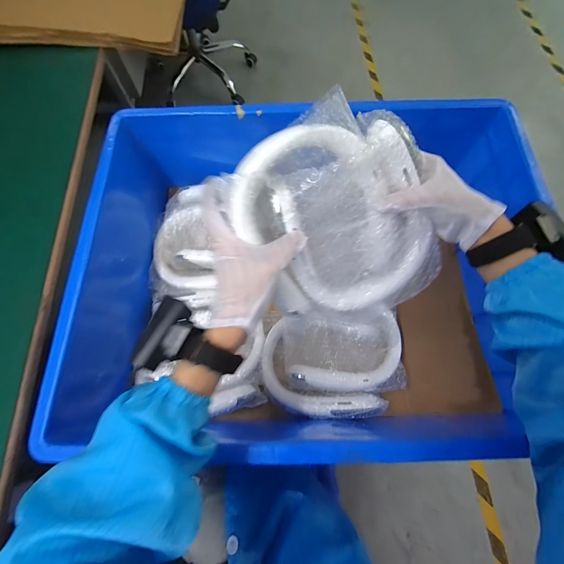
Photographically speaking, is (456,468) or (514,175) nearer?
(514,175)

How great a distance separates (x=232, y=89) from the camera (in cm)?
146.7

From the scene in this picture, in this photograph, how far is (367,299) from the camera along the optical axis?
0.360 meters

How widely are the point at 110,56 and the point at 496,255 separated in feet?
4.938

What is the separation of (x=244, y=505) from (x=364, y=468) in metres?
0.675

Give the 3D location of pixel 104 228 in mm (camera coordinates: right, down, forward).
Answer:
(-357, -108, 560)

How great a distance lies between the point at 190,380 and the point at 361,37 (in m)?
2.158

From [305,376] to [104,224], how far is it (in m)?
0.490

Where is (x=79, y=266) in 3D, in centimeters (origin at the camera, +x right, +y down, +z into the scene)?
(-29.1, -2.2, 40.2)

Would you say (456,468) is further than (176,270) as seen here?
Yes

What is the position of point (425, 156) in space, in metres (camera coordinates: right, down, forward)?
(0.162, -0.143, 0.317)

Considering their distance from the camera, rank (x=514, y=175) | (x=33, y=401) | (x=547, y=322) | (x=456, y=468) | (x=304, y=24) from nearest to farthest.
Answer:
(x=547, y=322), (x=33, y=401), (x=514, y=175), (x=456, y=468), (x=304, y=24)

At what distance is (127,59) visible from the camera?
126.0cm

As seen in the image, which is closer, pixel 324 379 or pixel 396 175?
pixel 396 175

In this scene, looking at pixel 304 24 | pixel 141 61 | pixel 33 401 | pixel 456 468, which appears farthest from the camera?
pixel 304 24

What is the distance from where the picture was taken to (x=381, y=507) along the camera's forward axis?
36.22 inches

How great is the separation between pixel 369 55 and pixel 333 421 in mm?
2051

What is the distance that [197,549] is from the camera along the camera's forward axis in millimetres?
439

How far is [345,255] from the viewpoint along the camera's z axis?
339 millimetres

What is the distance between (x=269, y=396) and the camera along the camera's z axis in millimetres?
485

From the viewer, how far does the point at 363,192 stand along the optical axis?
0.974 ft

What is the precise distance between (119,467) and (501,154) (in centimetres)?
69.6

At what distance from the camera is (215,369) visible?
0.259m
